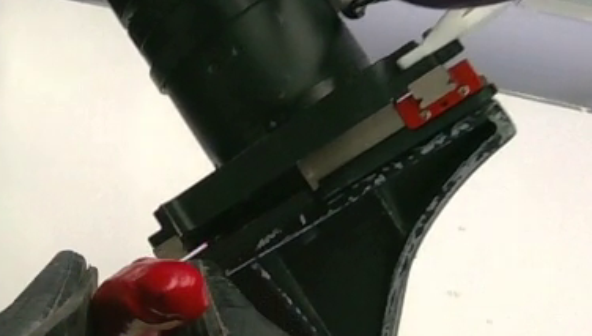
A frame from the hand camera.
Who's closer to the camera, the surface at (229, 37) or the surface at (555, 169)?
Options: the surface at (555, 169) | the surface at (229, 37)
the surface at (229, 37)
The surface at (115, 158) — depth?
Options: 56.2 centimeters | 29.7 centimeters | 106.5 centimeters | 201.5 centimeters
56.2 centimeters
Estimate depth: the surface at (350, 287).
Options: 20.4 centimeters | 7.1 centimeters | 12.0 centimeters
20.4 centimeters
How far into the scene is the surface at (14, 278), counting from the camera?
Options: 46.1 centimeters | 26.9 centimeters
46.1 centimeters
what is distance of the surface at (589, 183) to the camera
Options: 77.7 centimeters | 46.7 centimeters
77.7 centimeters
